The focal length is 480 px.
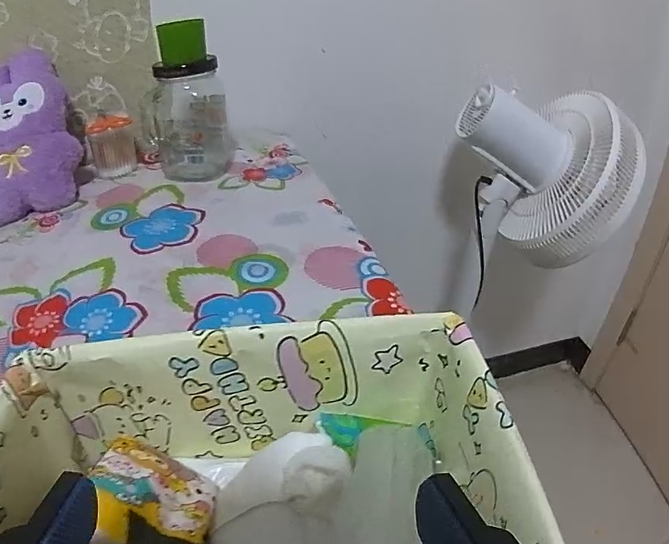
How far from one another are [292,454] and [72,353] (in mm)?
101

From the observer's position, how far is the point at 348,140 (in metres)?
0.74

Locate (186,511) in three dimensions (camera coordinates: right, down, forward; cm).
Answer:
(-5.4, 8.9, 15.7)

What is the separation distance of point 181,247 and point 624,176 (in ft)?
1.83

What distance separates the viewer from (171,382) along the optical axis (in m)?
0.19

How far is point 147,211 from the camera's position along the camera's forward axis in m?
0.49

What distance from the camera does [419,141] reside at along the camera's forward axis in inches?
30.79

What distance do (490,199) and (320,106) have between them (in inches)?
11.18

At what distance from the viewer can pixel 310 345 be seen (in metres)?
0.20

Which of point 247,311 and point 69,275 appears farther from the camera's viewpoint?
point 69,275

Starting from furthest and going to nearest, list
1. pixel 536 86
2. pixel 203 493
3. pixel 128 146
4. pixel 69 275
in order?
pixel 536 86 > pixel 128 146 > pixel 69 275 > pixel 203 493

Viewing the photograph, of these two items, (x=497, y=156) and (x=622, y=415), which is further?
(x=622, y=415)

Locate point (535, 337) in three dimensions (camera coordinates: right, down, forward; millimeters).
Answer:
(547, 156, 1213)

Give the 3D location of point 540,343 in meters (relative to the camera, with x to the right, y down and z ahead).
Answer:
(0.576, 0.174, 1.238)

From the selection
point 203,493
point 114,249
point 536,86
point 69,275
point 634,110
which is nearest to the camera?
point 203,493

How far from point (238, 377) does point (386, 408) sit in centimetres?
7.3

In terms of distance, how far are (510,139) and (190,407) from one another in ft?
1.90

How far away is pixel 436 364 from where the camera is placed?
0.696ft

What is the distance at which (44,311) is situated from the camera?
13.70 inches

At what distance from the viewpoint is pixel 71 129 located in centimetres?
57.2

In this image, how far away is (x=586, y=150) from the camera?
600 mm

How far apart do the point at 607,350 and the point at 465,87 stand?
0.87 meters

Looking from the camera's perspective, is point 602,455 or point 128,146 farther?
point 602,455
